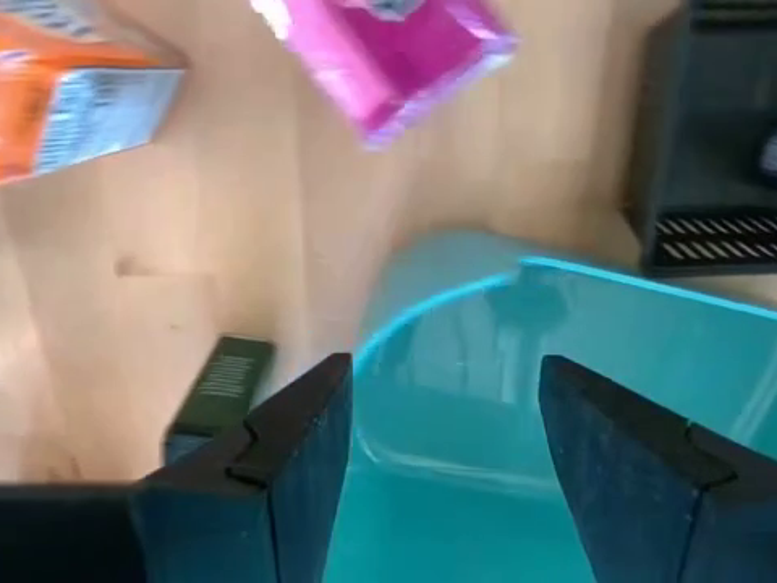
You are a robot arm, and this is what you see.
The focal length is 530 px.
If the image were flipped top to bottom before planning, on which side, right or left, would the orange box @ <33, 81> appear?
=> Left.
Should a centred tool travel towards or away from the right side of the frame to grab the orange box @ <33, 81>?
=> Away from.
